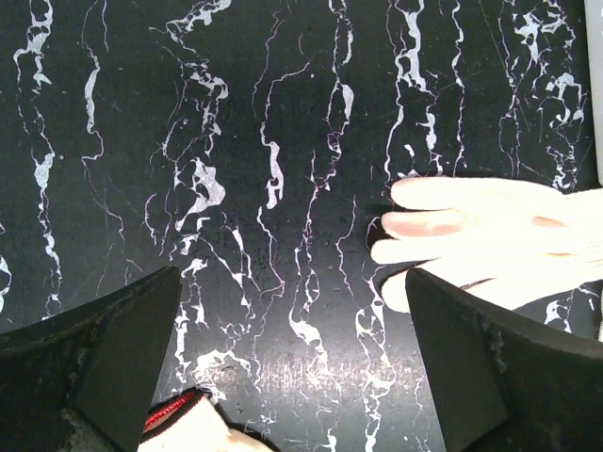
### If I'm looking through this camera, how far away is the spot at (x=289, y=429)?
about 31 cm

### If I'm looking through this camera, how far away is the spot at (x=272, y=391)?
about 30 cm

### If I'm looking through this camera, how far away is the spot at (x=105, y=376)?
about 9 cm

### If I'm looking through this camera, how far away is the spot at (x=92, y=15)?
about 28 cm

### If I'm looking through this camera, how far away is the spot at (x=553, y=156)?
about 31 cm

